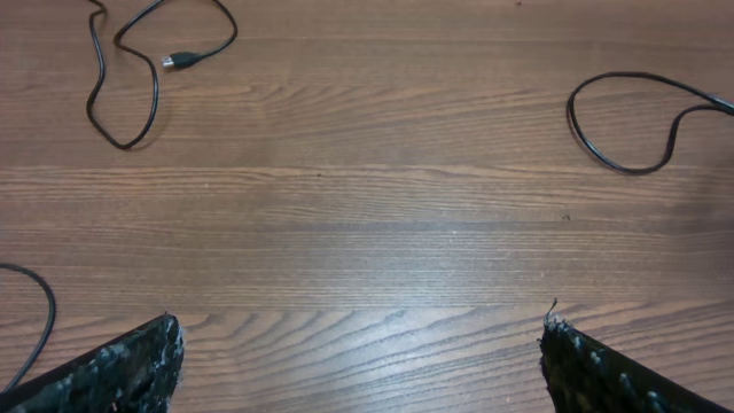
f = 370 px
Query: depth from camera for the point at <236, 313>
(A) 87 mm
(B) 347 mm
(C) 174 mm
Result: (B) 347 mm
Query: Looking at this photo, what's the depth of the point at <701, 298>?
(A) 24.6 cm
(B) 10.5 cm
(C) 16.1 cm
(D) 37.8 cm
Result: (D) 37.8 cm
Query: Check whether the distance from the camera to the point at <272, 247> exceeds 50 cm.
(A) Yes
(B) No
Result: (B) No
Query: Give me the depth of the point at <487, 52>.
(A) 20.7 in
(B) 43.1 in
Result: (A) 20.7 in
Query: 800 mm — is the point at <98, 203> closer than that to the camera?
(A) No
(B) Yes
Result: (B) Yes
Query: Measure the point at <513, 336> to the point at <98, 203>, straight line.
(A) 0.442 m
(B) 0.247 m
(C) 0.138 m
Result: (A) 0.442 m
